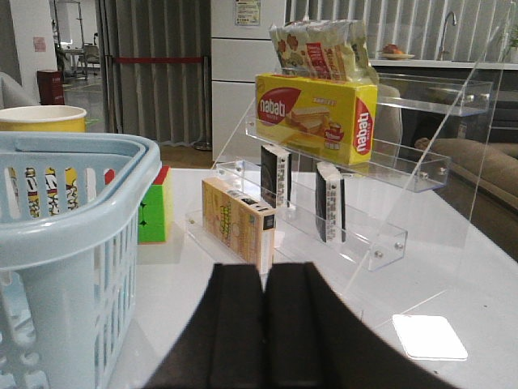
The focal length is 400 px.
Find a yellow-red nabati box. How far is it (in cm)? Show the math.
Location: (322, 117)
Edges: (309, 152), (317, 79)
Apparent size = √((317 - 309)² + (152 - 79)²) = 73 px
Physical size ≈ 9.3 cm
Distance = focal length · physical size / apparent size = 400 · 9.3 / 73 = 51.0 cm
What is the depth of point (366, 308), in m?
0.453
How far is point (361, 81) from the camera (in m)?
0.487
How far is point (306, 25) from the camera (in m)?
0.525
